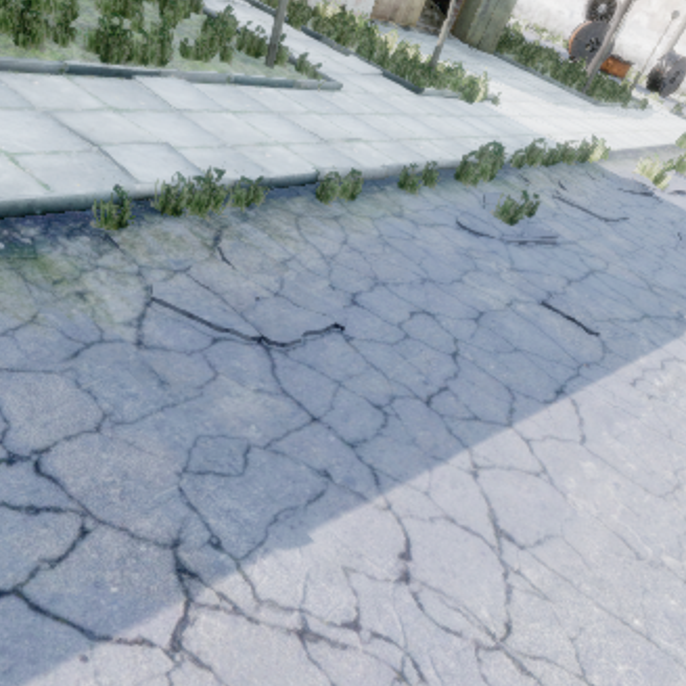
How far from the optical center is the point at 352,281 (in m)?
6.70

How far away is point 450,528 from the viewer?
4210mm

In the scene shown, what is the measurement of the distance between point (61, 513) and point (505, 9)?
2602 cm

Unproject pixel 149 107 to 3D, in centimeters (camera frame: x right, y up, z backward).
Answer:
(-248, 291, -875)

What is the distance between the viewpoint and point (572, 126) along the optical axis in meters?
19.9

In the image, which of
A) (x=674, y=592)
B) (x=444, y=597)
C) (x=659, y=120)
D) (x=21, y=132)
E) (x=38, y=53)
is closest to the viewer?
(x=444, y=597)

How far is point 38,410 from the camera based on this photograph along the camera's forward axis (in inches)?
147

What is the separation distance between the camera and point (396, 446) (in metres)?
4.72

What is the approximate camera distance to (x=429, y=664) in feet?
10.8

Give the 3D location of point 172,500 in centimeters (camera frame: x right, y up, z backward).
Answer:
(-95, -88, -355)

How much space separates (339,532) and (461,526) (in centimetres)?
90

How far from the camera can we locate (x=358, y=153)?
10.4 meters

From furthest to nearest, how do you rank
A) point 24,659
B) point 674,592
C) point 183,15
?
point 183,15
point 674,592
point 24,659

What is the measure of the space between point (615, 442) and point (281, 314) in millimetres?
3101

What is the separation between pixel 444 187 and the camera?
1054 cm

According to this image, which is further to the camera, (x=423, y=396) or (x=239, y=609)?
(x=423, y=396)

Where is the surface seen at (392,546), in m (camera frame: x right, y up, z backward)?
(0.28, -1.22, -3.88)

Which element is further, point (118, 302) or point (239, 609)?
point (118, 302)

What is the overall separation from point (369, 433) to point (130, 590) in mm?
2163

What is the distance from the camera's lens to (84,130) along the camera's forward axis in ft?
23.9

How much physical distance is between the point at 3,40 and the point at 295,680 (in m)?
9.02

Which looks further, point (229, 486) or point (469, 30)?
point (469, 30)

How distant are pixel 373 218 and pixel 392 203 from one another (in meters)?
0.80
